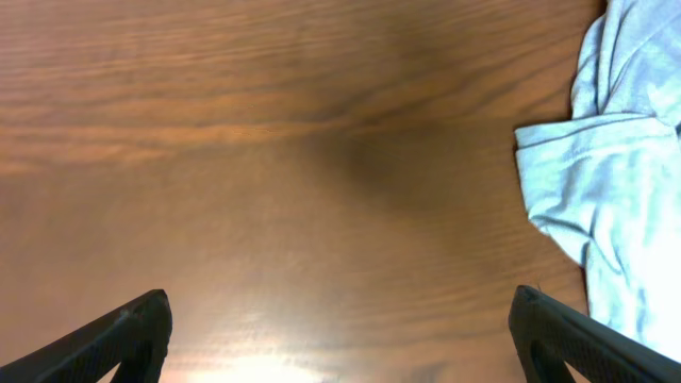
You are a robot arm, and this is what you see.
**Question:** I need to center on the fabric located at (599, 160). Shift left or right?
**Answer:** From what I can see, right.

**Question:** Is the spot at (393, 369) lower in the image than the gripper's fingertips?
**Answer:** Yes.

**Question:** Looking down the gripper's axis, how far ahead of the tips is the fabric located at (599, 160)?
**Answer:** Around 16.9 centimetres to go.

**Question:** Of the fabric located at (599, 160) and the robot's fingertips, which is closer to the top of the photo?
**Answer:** The fabric located at (599, 160) is nearer the top of the photo than the robot's fingertips.

